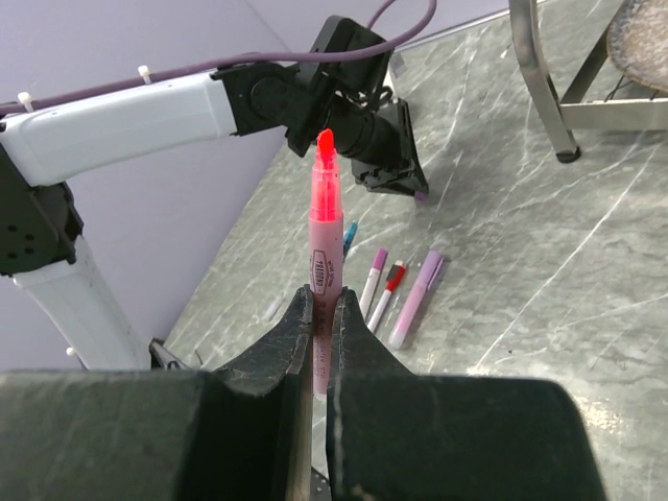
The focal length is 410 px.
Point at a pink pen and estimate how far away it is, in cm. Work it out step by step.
Pixel: (325, 240)
Edges: (310, 262), (342, 262)
Span in pixels = 342 - 310 = 32 px
Physical span: about 1.0 cm
Distance from the camera = focal length * physical span / span in pixels = 410 * 1.0 / 32 = 12.8 cm
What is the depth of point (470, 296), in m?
0.43
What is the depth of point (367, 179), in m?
0.50
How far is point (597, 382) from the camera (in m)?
0.32
